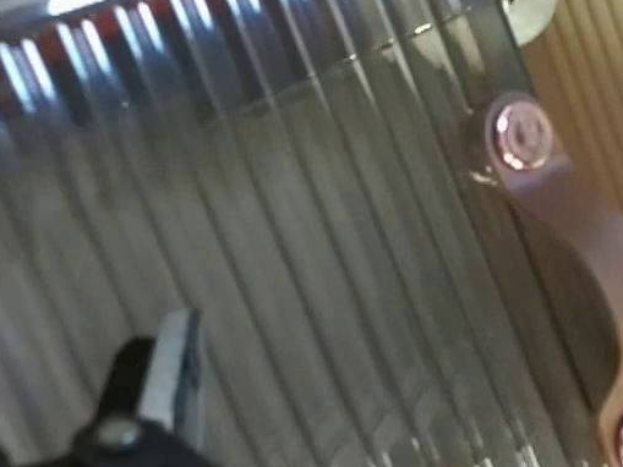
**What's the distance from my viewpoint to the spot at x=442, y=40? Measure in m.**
0.202 m.

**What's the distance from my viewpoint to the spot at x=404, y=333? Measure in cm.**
19.1 cm.

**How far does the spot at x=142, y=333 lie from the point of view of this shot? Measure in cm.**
16.4 cm.

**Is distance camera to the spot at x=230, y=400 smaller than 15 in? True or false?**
True.

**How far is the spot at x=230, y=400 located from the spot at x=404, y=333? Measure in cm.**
4.2 cm.

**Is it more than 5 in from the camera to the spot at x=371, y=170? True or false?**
True.

